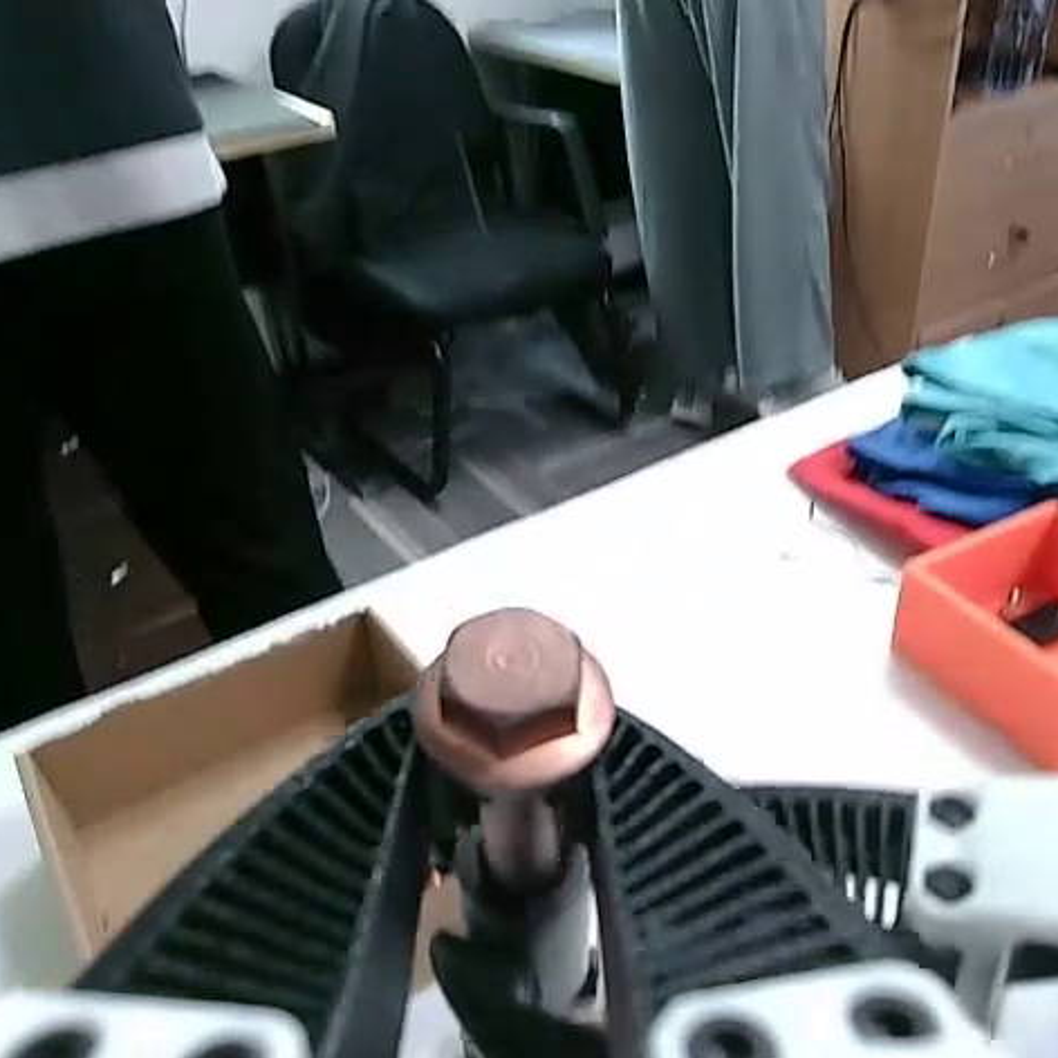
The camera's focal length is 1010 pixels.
the bolt at <507, 662> depth estimate: 0.117 meters.
the bolt at <507, 662> - width: 0.016 meters.
the bolt at <507, 662>–the cardboard box at <135, 794> distance: 0.374 meters.
